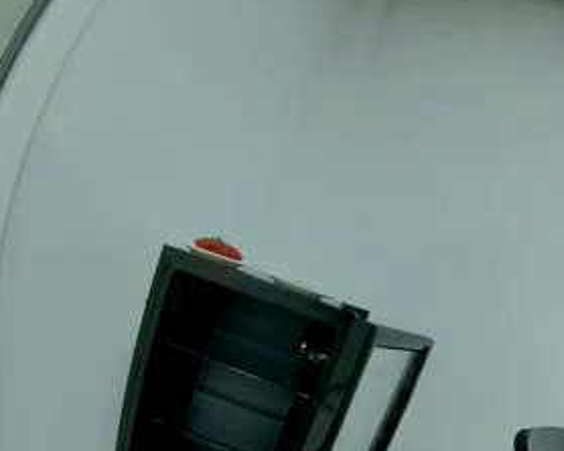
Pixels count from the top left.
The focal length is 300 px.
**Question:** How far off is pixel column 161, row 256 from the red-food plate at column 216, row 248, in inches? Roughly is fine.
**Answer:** 4

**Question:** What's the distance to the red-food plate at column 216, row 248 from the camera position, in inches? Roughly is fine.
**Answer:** 22

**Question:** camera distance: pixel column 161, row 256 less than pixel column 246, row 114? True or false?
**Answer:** True.

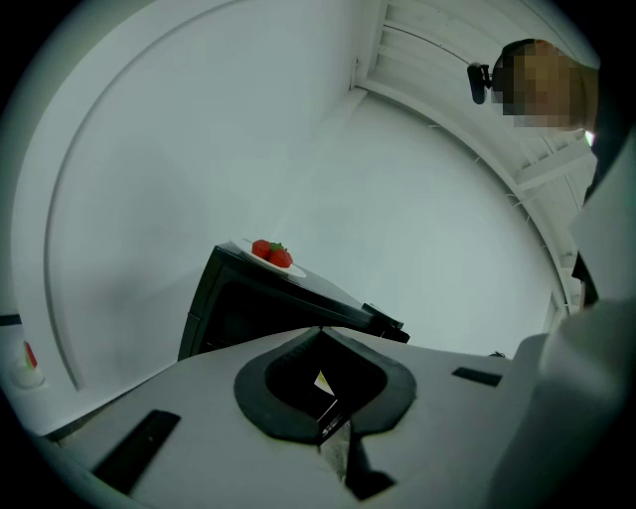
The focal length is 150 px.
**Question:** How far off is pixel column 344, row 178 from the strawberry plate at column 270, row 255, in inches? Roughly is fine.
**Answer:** 38

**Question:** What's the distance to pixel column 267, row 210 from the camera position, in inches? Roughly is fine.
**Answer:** 34

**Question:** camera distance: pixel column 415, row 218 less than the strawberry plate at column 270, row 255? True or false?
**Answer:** False.

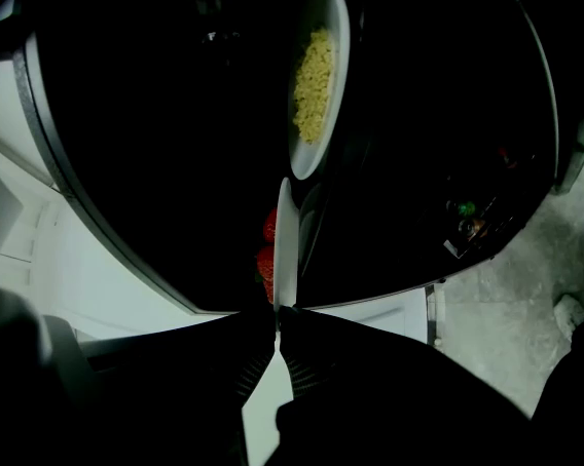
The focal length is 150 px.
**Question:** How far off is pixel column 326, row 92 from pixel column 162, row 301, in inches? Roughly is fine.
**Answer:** 33

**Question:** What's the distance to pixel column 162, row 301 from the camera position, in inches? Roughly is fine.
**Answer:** 21

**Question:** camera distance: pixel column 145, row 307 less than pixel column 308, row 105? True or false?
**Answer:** False.

